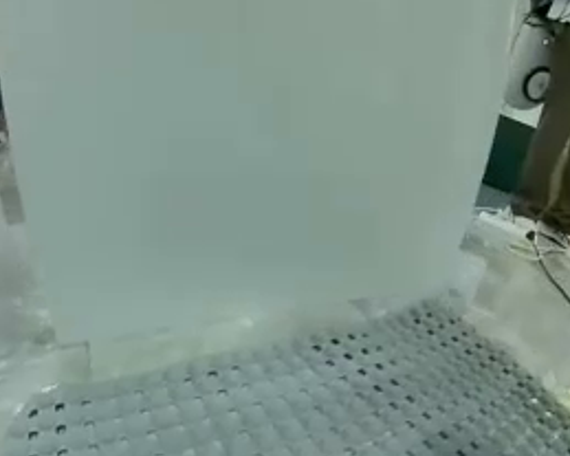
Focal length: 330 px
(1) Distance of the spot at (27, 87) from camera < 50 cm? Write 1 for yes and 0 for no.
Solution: 1
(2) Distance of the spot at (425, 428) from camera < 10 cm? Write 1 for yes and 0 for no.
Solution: 0
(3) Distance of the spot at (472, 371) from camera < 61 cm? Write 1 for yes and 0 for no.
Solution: 1
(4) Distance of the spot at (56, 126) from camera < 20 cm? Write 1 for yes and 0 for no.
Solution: 0
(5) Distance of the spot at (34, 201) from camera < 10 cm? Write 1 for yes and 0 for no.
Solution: 0
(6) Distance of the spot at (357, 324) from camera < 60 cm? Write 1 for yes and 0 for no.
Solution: 1
